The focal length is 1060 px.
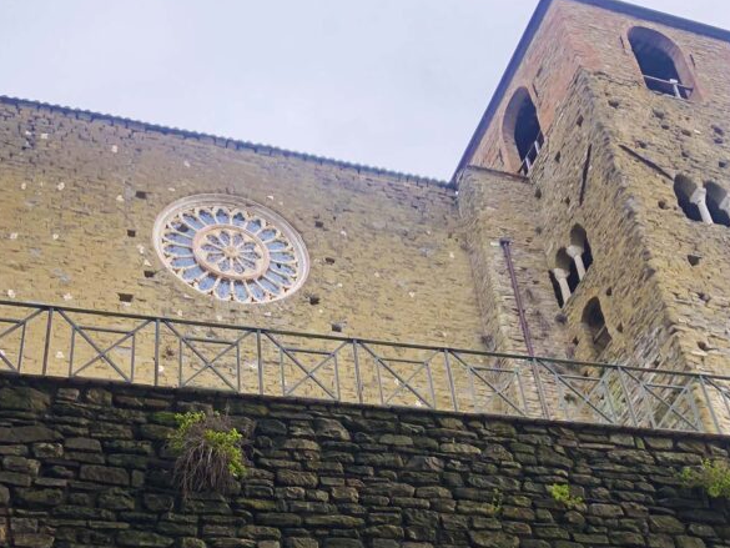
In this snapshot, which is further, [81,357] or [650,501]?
[81,357]

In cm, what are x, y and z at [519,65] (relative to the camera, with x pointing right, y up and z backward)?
(269, 362, -1850)

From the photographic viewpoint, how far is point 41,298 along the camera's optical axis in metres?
11.6

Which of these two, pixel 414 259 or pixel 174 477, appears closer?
pixel 174 477

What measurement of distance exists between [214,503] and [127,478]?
0.54 metres

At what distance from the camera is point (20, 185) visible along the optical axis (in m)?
12.8

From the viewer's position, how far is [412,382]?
12588 mm

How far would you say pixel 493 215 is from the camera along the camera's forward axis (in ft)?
49.9

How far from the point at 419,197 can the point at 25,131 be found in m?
5.56

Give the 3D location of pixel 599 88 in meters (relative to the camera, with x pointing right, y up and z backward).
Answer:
(3.40, 2.69, -15.40)

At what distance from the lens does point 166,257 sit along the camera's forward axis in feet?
42.4

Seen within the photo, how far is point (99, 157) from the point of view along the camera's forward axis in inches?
533

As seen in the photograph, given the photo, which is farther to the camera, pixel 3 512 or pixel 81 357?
pixel 81 357

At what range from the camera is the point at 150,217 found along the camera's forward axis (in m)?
13.2

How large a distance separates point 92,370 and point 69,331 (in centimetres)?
109

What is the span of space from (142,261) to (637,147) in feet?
22.3

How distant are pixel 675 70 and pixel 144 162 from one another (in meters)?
8.97

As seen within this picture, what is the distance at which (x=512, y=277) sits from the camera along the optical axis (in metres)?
14.4

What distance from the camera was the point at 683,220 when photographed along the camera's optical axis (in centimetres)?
1356

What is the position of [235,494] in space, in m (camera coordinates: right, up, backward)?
(-0.79, -1.34, -6.38)

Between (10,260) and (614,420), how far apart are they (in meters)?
7.08

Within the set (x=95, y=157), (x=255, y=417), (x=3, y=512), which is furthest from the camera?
(x=95, y=157)

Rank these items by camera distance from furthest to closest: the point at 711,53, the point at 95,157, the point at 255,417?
1. the point at 711,53
2. the point at 95,157
3. the point at 255,417
